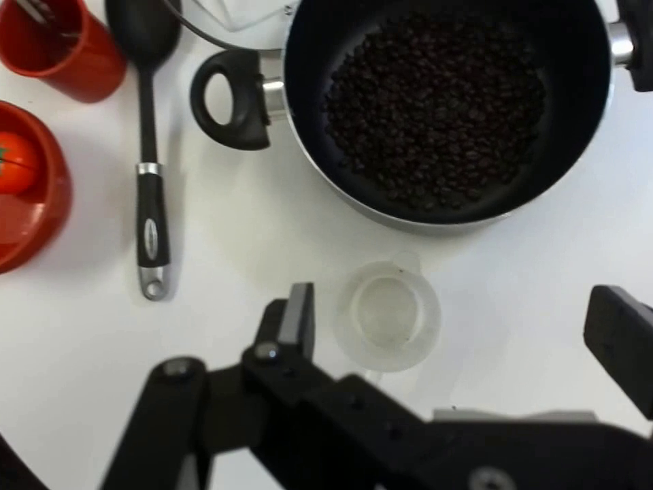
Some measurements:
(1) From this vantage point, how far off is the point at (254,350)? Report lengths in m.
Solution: 0.116
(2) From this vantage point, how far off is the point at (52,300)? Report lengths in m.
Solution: 0.516
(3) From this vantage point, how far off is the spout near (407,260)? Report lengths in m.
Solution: 0.469
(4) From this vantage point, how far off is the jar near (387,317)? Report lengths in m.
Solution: 0.462
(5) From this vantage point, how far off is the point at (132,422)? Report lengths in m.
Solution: 0.094
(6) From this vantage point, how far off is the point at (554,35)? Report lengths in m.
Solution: 0.413
